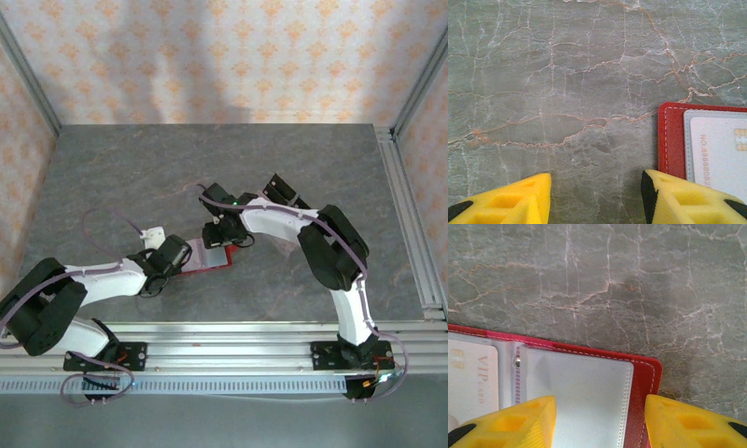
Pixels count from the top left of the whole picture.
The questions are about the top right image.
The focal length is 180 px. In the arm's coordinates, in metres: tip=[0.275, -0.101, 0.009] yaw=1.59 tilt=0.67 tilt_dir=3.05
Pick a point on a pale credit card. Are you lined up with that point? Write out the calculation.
Pale credit card: at (719, 154)
Where the gripper would land, going straight down: (596, 179)
Offset right in the image ~ 0.061 m
Offset up in the image ~ 0.013 m
Image right, in the arm's axes = (cos(yaw), sin(yaw)) = (cos(1.59), sin(1.59)) = (-0.019, 1.000)
Image up, in the arm's axes = (-sin(yaw), cos(yaw)) = (-1.000, -0.019)
Move = offset right * image right + offset up * image up = 0.061 * (-0.019, 1.000) + 0.013 * (-1.000, -0.019) = (-0.014, 0.061) m
Target = tip + move = (0.275, -0.101) + (-0.014, 0.061) = (0.261, -0.040) m
Distance to move = sqrt((-0.014)**2 + 0.061**2) = 0.063 m
Lined up (within 0.02 m)? 0.063 >= 0.02, so no
